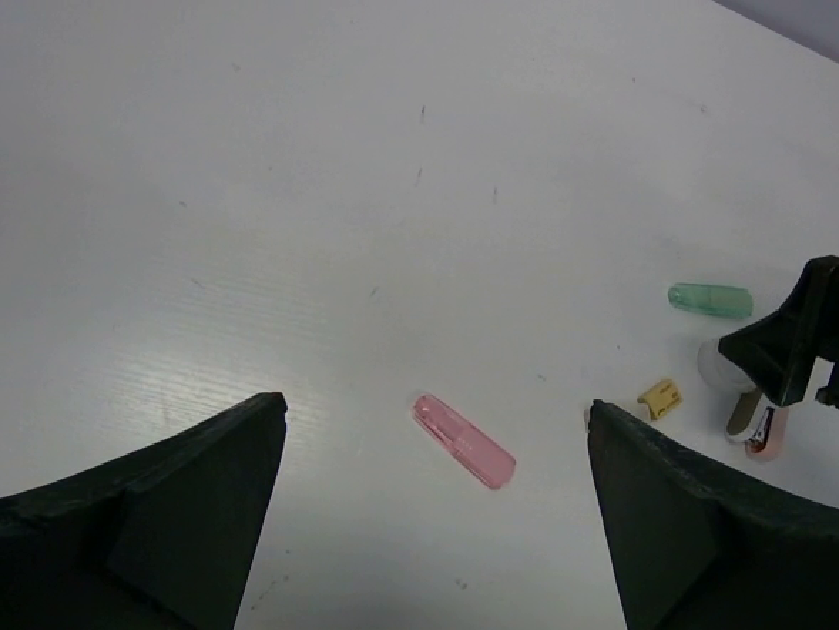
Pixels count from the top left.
In the gripper's forward direction, the gap from the tips to the yellow eraser measures 17.3 centimetres.
For alignment with the yellow eraser, the direction of travel is right.
